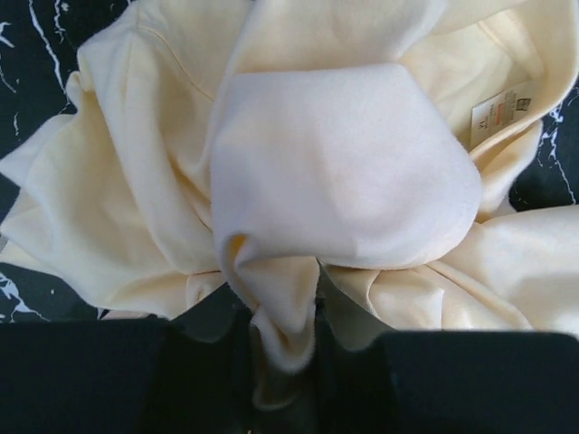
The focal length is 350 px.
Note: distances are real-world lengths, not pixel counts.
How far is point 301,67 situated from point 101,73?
0.075 meters

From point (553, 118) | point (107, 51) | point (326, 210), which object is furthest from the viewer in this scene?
point (553, 118)

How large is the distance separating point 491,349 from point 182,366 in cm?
3.5

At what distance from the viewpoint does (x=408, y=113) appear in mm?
108

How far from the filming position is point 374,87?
105 millimetres

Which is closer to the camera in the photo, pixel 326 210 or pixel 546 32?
pixel 326 210

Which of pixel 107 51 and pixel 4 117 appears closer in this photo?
pixel 107 51

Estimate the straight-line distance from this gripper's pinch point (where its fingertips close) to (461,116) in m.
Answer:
0.110

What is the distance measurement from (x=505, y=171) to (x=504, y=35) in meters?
0.061

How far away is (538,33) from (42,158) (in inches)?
8.25

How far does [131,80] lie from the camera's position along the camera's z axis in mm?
128

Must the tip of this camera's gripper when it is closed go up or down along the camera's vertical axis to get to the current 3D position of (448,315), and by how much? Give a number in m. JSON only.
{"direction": "down", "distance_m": 0.020}

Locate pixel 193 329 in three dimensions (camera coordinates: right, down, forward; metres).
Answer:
(-0.020, 0.023, 0.074)

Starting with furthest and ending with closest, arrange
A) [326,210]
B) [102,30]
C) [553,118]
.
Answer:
[553,118], [102,30], [326,210]

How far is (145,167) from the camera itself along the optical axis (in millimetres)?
129

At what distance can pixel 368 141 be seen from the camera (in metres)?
0.104

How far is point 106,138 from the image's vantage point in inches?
5.60

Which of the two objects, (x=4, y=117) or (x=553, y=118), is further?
(x=553, y=118)

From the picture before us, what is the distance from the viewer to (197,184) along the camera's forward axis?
0.443ft

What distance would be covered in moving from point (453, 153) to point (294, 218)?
0.189 ft

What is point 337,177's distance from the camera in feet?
0.334

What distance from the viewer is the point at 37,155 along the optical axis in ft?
0.429

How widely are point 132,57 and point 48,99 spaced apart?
5.9cm

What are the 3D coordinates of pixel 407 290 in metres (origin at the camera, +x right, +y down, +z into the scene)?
(0.044, 0.027, 0.133)

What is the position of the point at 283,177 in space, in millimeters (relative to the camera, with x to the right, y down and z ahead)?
(-2, -12, 100)

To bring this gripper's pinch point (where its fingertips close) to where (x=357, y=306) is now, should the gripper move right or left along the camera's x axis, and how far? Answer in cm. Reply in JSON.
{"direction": "right", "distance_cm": 2.0}

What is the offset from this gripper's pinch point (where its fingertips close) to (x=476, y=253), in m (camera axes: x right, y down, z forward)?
(0.085, -0.004, 0.008)
